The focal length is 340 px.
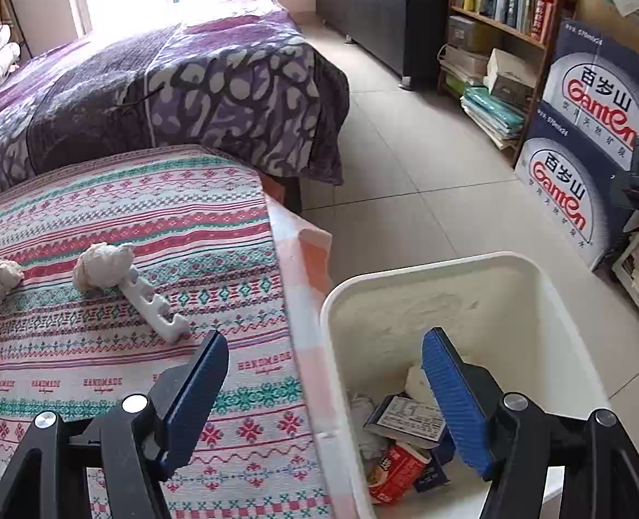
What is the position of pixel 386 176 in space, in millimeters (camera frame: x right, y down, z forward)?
(163, -200, 789)

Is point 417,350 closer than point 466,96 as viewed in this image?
Yes

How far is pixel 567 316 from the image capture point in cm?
24.5

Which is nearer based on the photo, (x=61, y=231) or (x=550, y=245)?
(x=61, y=231)

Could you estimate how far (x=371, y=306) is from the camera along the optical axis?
0.299 meters

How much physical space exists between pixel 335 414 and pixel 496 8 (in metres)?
1.104

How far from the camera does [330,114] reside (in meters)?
0.533

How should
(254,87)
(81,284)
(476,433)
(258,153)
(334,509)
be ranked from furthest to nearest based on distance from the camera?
(258,153), (254,87), (81,284), (334,509), (476,433)

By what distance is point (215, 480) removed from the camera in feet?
0.591

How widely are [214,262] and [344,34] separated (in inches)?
69.03

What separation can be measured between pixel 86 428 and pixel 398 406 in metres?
0.392

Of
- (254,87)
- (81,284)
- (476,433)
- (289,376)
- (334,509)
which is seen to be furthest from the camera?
(254,87)

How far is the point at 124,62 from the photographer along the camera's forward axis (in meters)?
0.497

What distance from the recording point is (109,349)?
9.46 inches

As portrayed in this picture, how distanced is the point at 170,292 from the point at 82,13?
8.953 feet

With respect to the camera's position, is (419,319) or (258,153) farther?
(258,153)

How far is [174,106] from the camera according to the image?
45.0 centimetres

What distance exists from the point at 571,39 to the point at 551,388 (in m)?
0.708

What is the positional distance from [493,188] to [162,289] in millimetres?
784

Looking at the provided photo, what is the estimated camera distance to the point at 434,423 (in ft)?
1.167

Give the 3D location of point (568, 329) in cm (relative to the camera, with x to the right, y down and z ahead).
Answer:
(22.3, 6.5, 23.9)

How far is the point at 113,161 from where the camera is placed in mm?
421

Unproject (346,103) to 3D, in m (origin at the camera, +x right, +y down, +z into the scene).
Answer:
(0.047, -0.280, 0.560)
